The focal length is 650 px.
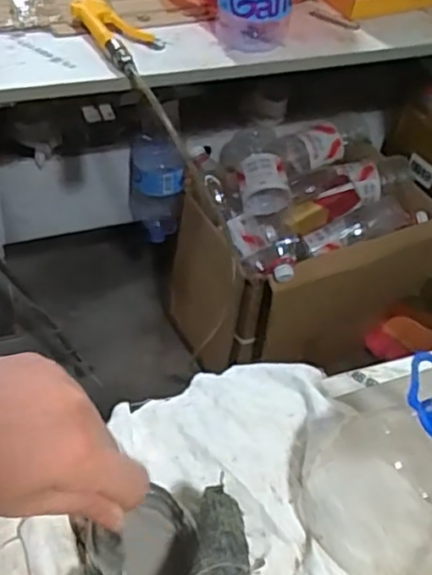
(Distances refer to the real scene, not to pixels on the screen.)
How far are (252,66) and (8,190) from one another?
0.639 meters

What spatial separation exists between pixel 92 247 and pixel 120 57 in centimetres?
110.0

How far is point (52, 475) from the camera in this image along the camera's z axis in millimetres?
273

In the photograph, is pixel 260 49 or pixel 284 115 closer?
pixel 260 49

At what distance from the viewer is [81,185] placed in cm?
136.6

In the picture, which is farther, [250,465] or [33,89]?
[33,89]

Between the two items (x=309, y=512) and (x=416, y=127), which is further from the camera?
(x=416, y=127)

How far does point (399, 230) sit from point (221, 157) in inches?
15.17

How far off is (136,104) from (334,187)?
41.7 centimetres

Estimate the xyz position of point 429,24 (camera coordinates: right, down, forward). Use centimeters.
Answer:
(32.5, -40.4, 102.2)

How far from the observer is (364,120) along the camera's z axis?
1.447 m

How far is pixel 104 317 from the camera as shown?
5.994 feet

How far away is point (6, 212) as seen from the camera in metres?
1.357

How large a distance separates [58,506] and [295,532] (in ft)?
0.612

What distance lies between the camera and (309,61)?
0.934 meters

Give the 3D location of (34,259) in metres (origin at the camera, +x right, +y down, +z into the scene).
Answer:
(-0.532, -0.083, 1.873)

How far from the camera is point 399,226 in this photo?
4.363ft

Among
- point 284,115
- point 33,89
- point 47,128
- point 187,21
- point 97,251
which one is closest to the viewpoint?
point 33,89

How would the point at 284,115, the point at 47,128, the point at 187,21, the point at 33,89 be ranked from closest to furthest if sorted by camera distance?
the point at 33,89, the point at 187,21, the point at 47,128, the point at 284,115

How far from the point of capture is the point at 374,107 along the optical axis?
1480mm

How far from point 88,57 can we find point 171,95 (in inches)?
16.67

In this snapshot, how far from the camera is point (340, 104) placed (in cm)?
144.0

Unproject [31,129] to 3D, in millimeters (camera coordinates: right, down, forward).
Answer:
(-366, -314, 1265)
